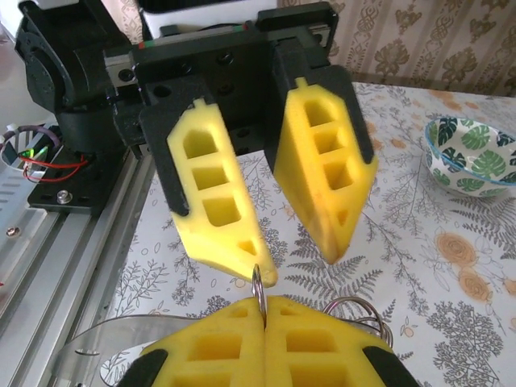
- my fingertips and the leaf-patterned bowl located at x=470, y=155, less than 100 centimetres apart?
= yes
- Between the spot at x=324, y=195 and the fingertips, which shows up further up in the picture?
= the spot at x=324, y=195
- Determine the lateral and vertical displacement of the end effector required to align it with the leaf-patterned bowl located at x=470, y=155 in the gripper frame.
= right: 27.4 centimetres; down: 5.5 centimetres
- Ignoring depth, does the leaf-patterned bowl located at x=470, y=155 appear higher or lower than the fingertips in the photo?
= higher
